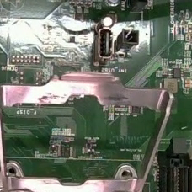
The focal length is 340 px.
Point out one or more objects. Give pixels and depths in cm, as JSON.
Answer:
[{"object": "raised metal load plate", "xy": [84, 130], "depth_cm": 16.4}]

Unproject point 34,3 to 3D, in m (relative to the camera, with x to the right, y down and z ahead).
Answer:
(-0.031, -0.047, 0.169)

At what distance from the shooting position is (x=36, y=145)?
6.27 inches

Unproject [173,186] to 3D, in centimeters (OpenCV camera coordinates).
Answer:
(3.7, 4.4, 16.5)

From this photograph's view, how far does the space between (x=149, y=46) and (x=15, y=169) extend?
0.298 ft

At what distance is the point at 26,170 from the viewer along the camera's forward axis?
0.157m

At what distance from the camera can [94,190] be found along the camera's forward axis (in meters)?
0.154

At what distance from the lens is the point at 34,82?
0.538 ft

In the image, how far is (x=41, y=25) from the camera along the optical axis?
0.168 meters

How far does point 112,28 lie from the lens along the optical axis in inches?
6.82

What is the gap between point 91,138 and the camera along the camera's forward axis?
0.164 metres

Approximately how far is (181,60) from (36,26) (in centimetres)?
7.5

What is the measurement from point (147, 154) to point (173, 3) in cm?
8.2

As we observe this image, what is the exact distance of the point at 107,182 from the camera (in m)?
0.157

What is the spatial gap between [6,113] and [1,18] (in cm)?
4.7
